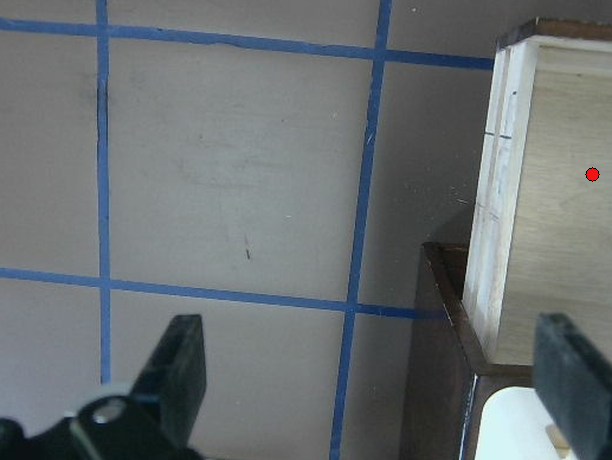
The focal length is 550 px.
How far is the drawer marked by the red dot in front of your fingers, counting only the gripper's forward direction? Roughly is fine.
0.22 metres
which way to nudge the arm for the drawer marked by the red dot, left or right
right
